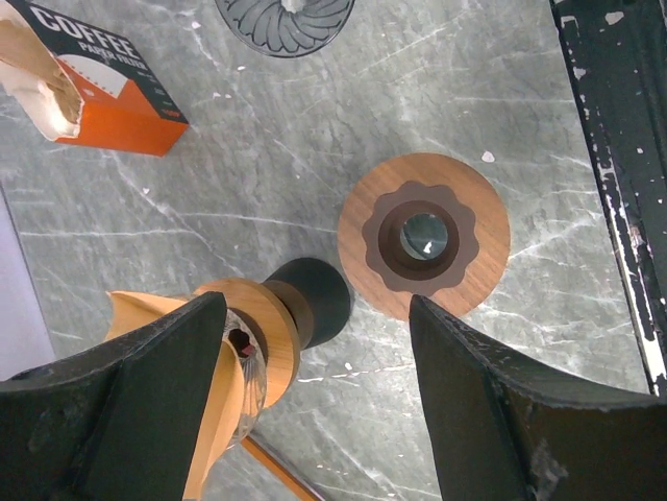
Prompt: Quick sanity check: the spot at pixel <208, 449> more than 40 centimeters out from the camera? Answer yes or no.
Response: no

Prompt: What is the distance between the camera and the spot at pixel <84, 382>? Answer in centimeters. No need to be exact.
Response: 7 centimeters

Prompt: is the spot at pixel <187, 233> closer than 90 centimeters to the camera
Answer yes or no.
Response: yes

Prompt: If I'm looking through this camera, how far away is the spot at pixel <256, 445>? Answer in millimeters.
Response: 462 millimeters

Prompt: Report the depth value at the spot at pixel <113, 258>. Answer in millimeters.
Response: 527 millimeters

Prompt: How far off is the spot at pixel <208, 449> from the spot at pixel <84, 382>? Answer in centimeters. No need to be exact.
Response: 18 centimeters

